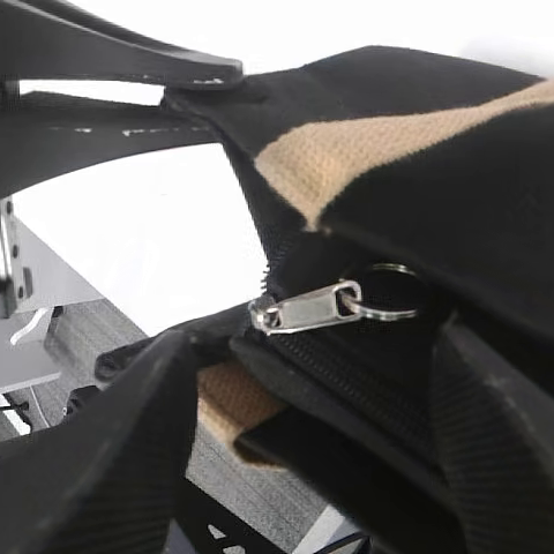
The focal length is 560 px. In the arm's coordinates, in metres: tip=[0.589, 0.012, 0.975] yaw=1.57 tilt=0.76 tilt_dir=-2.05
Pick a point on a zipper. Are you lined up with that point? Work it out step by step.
Zipper: pixel (341, 369)
Spot straight below the gripper: (358, 357)
Error right in the picture ≈ -0.004 m
Error up in the picture ≈ -0.003 m
Picture right, in the arm's axes = (cos(yaw), sin(yaw)) = (cos(1.57), sin(1.57)) = (0.001, 1.000)
Picture up, in the arm's axes = (-sin(yaw), cos(yaw)) = (-1.000, 0.001)
Move = error right × picture right + error up × picture up = -0.004 × (0.001, 1.000) + (-0.003) × (-1.000, 0.001) = (0.003, -0.004) m
Target = tip + move = (0.589, 0.012) + (0.003, -0.004) = (0.592, 0.008) m
Length of the move = √(0.003² + (-0.004)²) = 0.005 m
Lined up (within 0.02 m)? 0.005 < 0.02, so yes
